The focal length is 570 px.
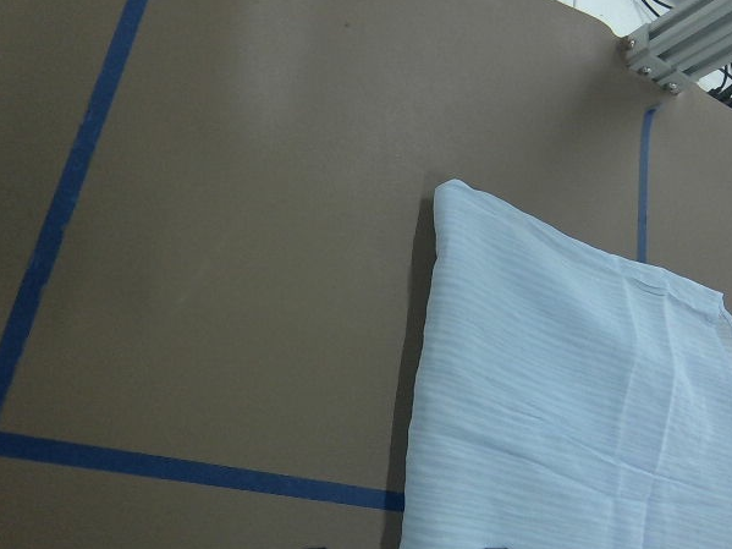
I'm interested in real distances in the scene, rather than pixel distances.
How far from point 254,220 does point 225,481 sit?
0.449ft

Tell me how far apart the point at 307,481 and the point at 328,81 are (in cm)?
23.8

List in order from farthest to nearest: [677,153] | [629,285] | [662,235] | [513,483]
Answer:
[677,153]
[662,235]
[629,285]
[513,483]

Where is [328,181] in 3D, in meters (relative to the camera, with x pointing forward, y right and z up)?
(0.343, -0.023, 0.056)

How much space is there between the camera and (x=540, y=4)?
462mm

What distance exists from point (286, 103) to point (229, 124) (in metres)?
0.040

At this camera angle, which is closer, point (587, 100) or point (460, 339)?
point (460, 339)

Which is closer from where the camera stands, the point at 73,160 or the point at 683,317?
the point at 73,160

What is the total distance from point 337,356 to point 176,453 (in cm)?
9.8

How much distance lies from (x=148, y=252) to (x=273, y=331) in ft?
0.249

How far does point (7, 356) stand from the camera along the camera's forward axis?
25.3 centimetres

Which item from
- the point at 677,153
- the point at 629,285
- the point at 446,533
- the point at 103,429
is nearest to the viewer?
the point at 103,429

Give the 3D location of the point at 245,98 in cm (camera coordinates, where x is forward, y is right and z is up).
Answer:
(33.0, -7.0, 10.2)

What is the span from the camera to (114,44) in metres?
0.303

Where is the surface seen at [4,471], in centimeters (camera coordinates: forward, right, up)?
(24.4, -15.5, -8.5)

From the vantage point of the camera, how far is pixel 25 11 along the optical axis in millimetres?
286

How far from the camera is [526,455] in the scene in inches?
14.11

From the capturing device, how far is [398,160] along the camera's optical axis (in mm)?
369

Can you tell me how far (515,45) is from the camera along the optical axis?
0.439 metres

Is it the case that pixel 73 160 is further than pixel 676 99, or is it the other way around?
pixel 676 99

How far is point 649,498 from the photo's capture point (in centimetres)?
39.9

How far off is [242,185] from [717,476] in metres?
0.413

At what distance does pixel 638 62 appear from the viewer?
481 mm
